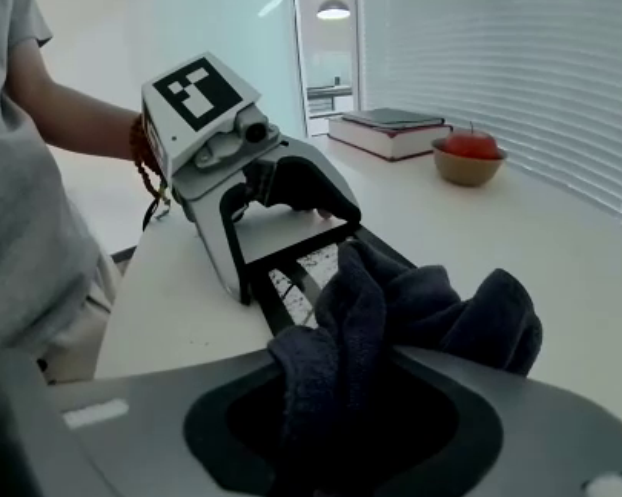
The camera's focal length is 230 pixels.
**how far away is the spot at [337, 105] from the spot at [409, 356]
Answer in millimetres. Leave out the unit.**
2623

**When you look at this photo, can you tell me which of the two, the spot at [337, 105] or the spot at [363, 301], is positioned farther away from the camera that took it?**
spot at [337, 105]

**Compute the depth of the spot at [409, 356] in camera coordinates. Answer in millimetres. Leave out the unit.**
84

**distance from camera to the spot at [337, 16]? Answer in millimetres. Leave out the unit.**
2021

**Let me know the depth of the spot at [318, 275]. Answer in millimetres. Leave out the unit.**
189

